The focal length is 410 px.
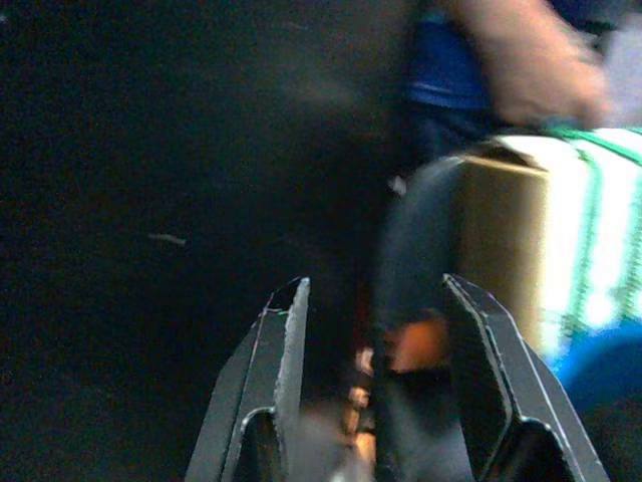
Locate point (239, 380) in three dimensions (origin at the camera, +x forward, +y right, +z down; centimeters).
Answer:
(7.4, -1.5, 2.5)

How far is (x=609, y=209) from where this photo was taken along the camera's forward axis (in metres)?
0.32

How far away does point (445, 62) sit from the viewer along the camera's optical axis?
363 mm

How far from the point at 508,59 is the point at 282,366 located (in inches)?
13.60

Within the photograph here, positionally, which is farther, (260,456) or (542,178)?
(542,178)

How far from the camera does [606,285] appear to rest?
334 millimetres

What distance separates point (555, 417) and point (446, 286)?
3.9cm

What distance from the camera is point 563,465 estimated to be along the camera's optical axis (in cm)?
6.1

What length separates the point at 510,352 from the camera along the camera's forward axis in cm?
7.5

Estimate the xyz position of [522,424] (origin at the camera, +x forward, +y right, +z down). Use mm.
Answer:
(65, 31, 29)

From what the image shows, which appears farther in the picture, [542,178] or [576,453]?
[542,178]

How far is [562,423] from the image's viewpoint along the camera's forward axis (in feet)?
0.21

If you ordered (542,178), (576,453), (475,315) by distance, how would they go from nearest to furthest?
(576,453) < (475,315) < (542,178)

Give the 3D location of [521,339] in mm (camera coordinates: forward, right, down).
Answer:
(78, 38, 19)

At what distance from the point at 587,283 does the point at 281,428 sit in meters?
0.34

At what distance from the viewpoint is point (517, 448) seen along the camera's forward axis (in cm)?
6.8

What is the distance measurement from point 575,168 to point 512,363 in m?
0.26

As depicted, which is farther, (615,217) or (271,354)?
(615,217)

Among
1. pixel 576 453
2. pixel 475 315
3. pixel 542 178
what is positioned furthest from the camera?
pixel 542 178

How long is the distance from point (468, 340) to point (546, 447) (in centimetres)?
2.4

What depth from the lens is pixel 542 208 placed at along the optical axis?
26.7cm

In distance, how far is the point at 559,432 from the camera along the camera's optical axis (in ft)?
0.21
